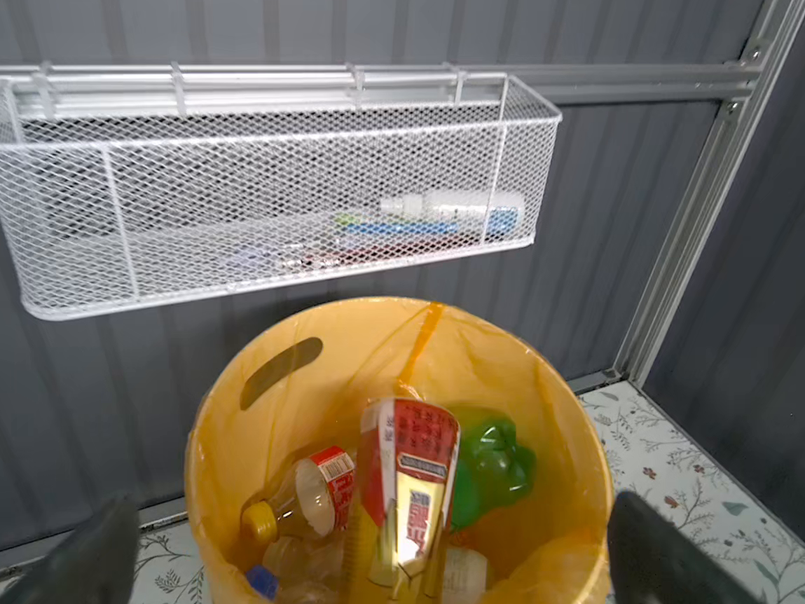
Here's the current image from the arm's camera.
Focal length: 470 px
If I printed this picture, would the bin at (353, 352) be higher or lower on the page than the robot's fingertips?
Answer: higher
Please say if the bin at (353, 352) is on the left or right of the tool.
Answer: left
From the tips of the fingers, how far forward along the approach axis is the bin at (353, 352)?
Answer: 290 mm
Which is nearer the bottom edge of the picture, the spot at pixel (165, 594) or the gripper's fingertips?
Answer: the spot at pixel (165, 594)
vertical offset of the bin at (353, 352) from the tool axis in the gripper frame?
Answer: down 186 mm
